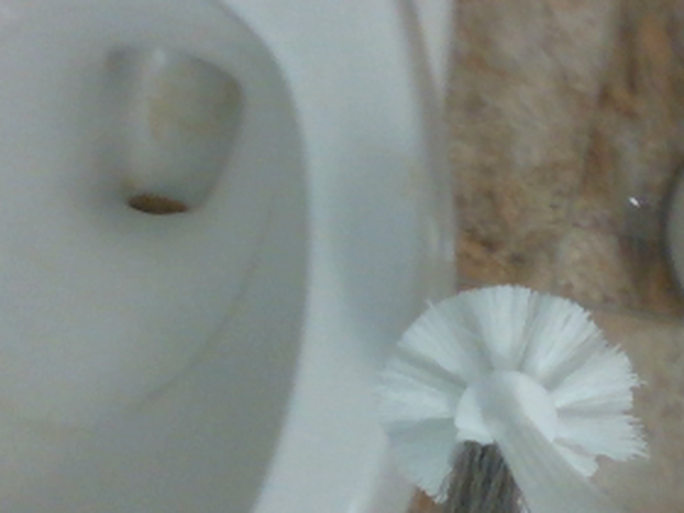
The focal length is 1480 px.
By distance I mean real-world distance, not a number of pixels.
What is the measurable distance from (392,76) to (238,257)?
0.21 metres

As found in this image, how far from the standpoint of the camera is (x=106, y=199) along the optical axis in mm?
776

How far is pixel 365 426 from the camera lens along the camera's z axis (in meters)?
0.52

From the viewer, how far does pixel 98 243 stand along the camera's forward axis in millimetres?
753

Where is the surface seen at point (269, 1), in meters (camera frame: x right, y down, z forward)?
(-0.026, -0.092, 0.533)

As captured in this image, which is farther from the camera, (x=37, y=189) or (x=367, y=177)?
(x=37, y=189)

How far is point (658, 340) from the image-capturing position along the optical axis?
0.88 m

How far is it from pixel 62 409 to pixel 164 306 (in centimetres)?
6.9

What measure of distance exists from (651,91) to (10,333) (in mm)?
400

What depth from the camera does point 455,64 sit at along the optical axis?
89.2 cm

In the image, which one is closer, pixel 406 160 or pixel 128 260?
pixel 406 160

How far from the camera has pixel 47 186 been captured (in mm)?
749

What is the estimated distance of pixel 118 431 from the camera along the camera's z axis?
701 mm

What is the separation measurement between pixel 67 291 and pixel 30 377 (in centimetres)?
4.6

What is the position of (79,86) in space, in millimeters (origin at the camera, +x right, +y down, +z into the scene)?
(-134, -86, 752)

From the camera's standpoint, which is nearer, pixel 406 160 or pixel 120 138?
pixel 406 160

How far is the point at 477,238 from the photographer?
88.8 cm

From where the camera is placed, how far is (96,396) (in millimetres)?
715

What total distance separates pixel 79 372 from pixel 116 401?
26 millimetres

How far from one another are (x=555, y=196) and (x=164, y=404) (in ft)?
0.99

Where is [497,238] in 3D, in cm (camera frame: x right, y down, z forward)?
(9.3, -1.1, 88.7)
